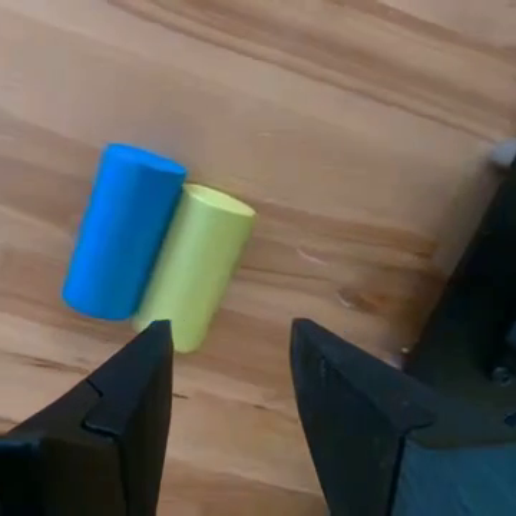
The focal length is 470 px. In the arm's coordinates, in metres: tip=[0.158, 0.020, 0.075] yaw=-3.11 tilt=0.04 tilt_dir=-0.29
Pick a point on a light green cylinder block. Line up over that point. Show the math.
Light green cylinder block: at (195, 265)
Going straight down, the gripper lands at: (227, 251)
Offset right in the image ≈ -0.011 m
Offset up in the image ≈ -0.006 m
Image right, in the arm's axes = (cos(yaw), sin(yaw)) = (cos(-3.11), sin(-3.11)) = (-1.000, -0.032)
Image up, in the arm's axes = (-sin(yaw), cos(yaw)) = (0.032, -1.000)
Move = offset right · image right + offset up · image up = -0.011 · (-1.000, -0.032) + (-0.006) · (0.032, -1.000) = (0.011, 0.006) m
Target = tip + move = (0.158, 0.020) + (0.011, 0.006) = (0.169, 0.026) m
Length of the move = √(0.011² + 0.006²) = 0.013 m
Lined up before moving (within 0.02 m)? 0.013 < 0.02, so yes
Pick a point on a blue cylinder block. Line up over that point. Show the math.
Blue cylinder block: at (123, 228)
Going straight down, the gripper lands at: (227, 251)
Offset right in the image ≈ -0.037 m
Offset up in the image ≈ 0.009 m
Image right, in the arm's axes = (cos(yaw), sin(yaw)) = (cos(-3.11), sin(-3.11)) = (-1.000, -0.032)
Image up, in the arm's axes = (-sin(yaw), cos(yaw)) = (0.032, -1.000)
Move = offset right · image right + offset up · image up = -0.037 · (-1.000, -0.032) + 0.009 · (0.032, -1.000) = (0.037, -0.008) m
Target = tip + move = (0.158, 0.020) + (0.037, -0.008) = (0.195, 0.012) m
Length of the move = √(0.037² + (-0.008)²) = 0.038 m
Lined up before moving (within 0.02 m)? 0.038 ≥ 0.02, so no
